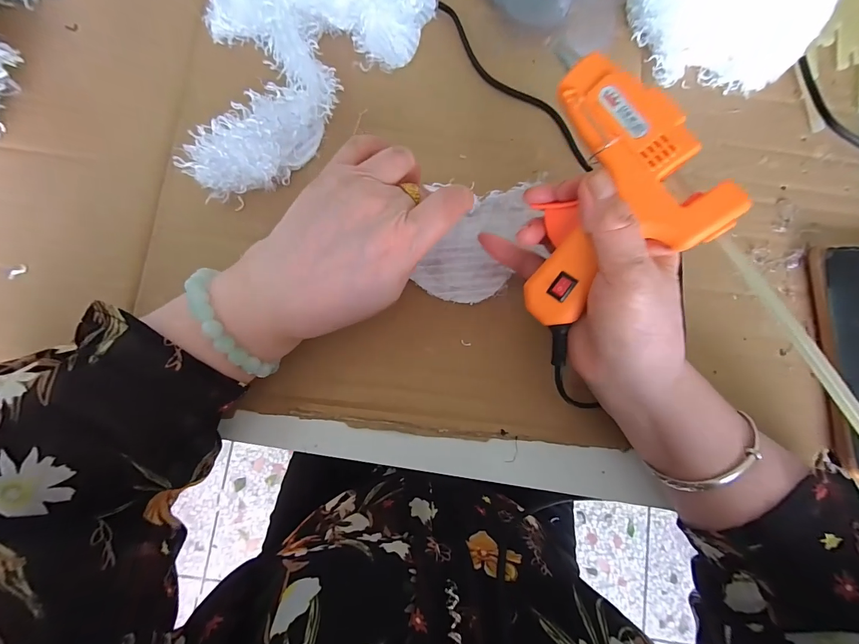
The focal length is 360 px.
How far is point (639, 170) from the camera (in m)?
0.182
